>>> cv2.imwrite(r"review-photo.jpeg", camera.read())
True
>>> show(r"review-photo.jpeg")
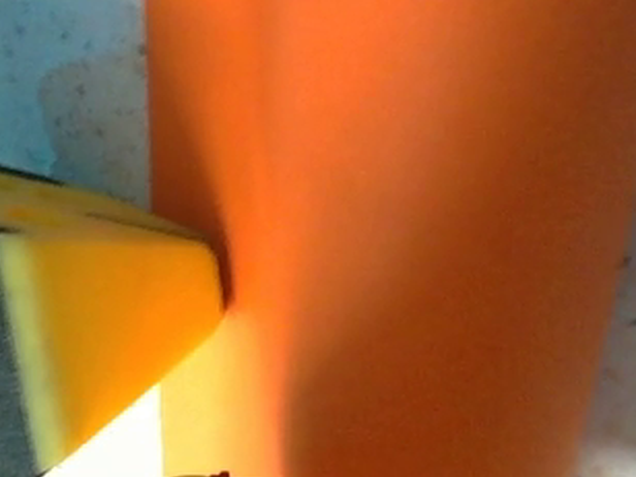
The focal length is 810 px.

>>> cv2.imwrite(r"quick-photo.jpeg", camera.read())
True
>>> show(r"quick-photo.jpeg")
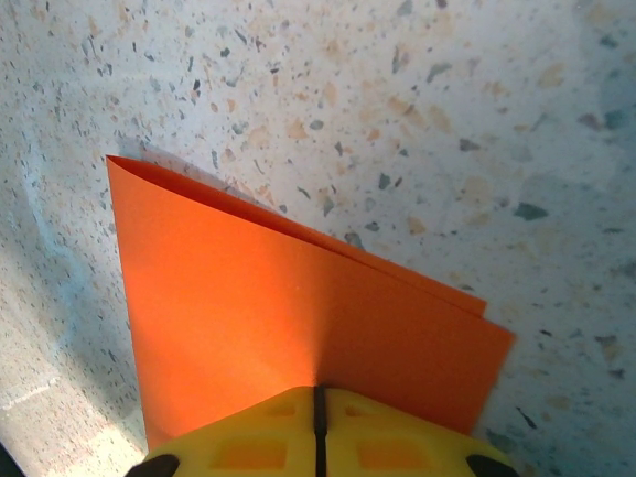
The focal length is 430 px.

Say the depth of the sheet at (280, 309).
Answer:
Maybe 89 millimeters.
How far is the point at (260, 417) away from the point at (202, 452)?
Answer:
My estimate is 13 millimeters.
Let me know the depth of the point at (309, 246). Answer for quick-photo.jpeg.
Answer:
About 79 millimeters.
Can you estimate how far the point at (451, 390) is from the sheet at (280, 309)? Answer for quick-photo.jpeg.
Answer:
Close to 37 millimeters.
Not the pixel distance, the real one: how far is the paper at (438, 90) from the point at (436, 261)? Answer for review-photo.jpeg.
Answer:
22 millimeters
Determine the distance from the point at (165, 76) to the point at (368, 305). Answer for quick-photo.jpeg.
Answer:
Estimated: 63 millimeters.
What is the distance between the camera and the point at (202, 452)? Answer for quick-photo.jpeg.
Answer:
It's 63 millimeters away.
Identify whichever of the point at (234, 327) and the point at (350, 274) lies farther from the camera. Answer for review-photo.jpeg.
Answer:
That would be the point at (234, 327).
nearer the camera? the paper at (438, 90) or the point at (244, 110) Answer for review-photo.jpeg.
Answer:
The paper at (438, 90), I think.
